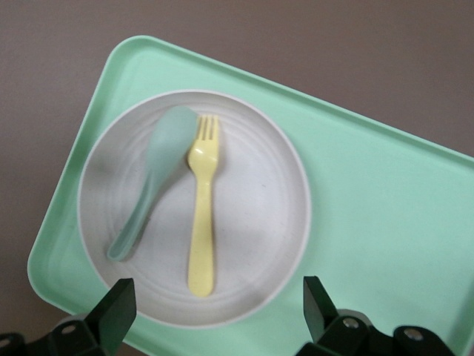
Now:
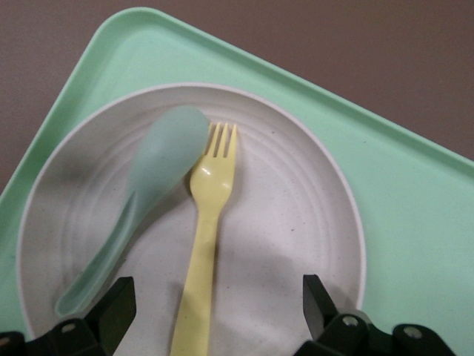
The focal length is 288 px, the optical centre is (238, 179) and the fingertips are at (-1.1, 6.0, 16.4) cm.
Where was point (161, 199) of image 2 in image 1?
[170, 173]
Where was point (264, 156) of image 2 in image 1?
[239, 135]
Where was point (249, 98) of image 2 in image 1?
[223, 96]
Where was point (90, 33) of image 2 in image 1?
[104, 58]
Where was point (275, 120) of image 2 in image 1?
[243, 110]
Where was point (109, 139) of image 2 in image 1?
[128, 135]
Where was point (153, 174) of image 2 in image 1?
[162, 156]
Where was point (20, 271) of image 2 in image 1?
[81, 231]
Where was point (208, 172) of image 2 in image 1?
[200, 151]
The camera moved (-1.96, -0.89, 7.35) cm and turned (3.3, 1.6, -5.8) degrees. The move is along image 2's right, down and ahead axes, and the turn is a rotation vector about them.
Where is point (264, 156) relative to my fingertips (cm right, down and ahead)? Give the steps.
Match in image 1: (239, 135)
Lens distortion: small
With the camera's turn undone = (239, 135) rotated by (-3.3, -1.6, 5.8) degrees = (235, 152)
Disparity in x = 235 - 264 = -29 px
Pixels from centre = 235 - 238 = -3 px
Depth = (focal length · move right - pixels from centre · move ahead) / disparity = (288 · (-1.96) - (-3) · 7.35) / (-29) = (-564.48 - (-22.05)) / (-29) = -542.43 / (-29) = 18.7 cm
Right of the camera = (x - centre x) · depth / focal length = (264 - 238) · 18.7 / 288 = 1.7 cm
Down from the camera = (y - centre y) · depth / focal length = (156 - 179) · 18.7 / 288 = -1.5 cm
From the fingertips = (right, down, depth) - fingertips = (1.7, -1.5, 18.7) - (-1.1, 6.0, 16.4) = (2.8, -7.5, 2.3) cm
Is that point where the fingertips would close? no
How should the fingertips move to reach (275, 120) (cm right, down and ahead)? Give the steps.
Match in image 1: (243, 110)
Lens distortion: small
With the camera's turn undone = (243, 110) rotated by (-3.3, -1.6, 5.8) degrees = (241, 128)
Disparity in x = 241 - 275 = -34 px
Pixels from centre = 241 - 238 = 3 px
Depth = (focal length · move right - pixels from centre · move ahead) / disparity = (288 · (-1.96) - 3 · 7.35) / (-34) = (-564.48 - 22.05) / (-34) = -586.53 / (-34) = 17.3 cm
Right of the camera = (x - centre x) · depth / focal length = (275 - 238) · 17.3 / 288 = 2.2 cm
Down from the camera = (y - centre y) · depth / focal length = (120 - 179) · 17.3 / 288 = -3.5 cm
From the fingertips = (right, down, depth) - fingertips = (2.2, -3.5, 17.3) - (-1.1, 6.0, 16.4) = (3.3, -9.5, 0.9) cm
Is that point where the fingertips would close? no
